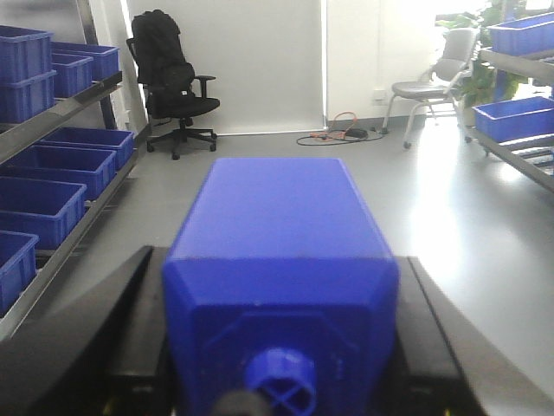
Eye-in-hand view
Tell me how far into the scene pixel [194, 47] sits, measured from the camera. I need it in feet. about 11.4 feet
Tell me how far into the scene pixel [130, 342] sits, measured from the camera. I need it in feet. about 0.3 feet
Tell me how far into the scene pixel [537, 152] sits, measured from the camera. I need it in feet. about 7.9 feet
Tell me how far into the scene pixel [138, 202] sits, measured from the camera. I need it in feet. about 8.7 feet
